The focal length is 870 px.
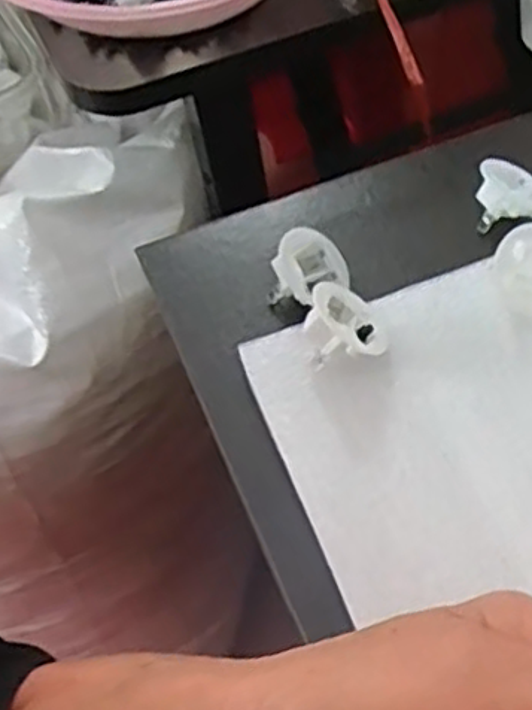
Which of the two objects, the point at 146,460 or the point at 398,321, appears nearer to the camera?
the point at 398,321

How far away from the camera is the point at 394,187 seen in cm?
37.9

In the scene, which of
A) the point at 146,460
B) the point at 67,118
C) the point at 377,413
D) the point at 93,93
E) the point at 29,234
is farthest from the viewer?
the point at 146,460

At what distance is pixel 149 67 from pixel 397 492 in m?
0.281

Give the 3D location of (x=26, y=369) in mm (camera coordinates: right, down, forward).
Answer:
(-134, 9, 507)

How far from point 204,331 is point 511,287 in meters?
0.123

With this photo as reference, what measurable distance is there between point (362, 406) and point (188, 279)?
0.334 feet

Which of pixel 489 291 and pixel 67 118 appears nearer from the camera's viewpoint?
pixel 489 291

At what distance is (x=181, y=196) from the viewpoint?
526 millimetres

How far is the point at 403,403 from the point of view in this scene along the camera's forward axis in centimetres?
30.5

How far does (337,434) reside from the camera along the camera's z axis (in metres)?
0.301

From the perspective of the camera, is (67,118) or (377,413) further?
(67,118)

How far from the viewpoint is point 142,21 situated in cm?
44.1

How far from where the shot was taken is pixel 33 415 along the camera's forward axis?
53.0 cm

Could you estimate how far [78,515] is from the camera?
24.92 inches

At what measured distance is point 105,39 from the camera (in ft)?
1.530

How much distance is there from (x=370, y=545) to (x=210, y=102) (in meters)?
0.294

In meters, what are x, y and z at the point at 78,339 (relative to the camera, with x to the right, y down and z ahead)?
(-0.104, -0.008, 0.502)

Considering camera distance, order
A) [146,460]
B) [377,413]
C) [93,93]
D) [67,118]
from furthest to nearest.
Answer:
[146,460], [67,118], [93,93], [377,413]

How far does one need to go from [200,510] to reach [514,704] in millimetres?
596

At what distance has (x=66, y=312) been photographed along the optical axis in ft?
1.684

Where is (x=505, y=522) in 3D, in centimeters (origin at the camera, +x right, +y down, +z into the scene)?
(7.7, 5.4, 27.0)

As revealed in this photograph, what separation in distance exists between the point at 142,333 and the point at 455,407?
28.0cm
